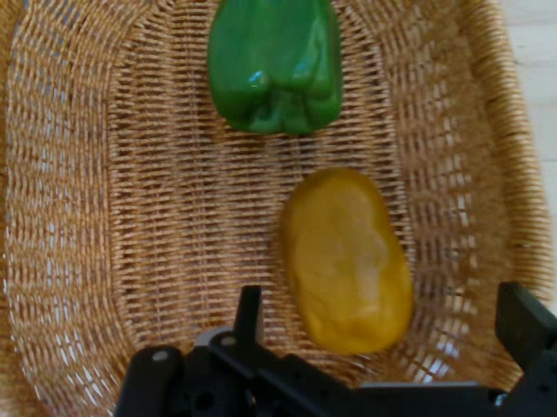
1. I'm wondering whether the potato is less wide than 1 inch.
No
2. What is the depth value of the pepper (inches)? Round it.
10 inches
3. What's the span of the potato along its longest direction (inches)? Round it.
4 inches
